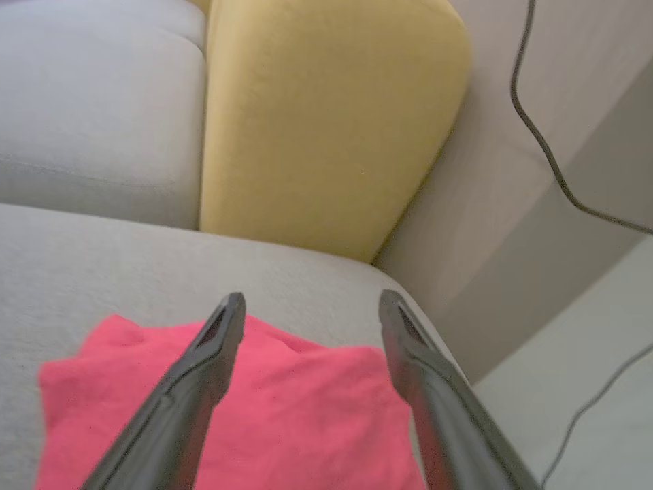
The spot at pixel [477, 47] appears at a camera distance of 47.8 cm.
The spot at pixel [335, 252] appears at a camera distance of 54.7 cm.
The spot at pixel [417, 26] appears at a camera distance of 39.8 cm.
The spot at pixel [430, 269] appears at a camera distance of 49.6 cm.
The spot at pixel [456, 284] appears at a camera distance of 45.0 cm.
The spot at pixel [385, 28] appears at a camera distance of 38.7 cm.
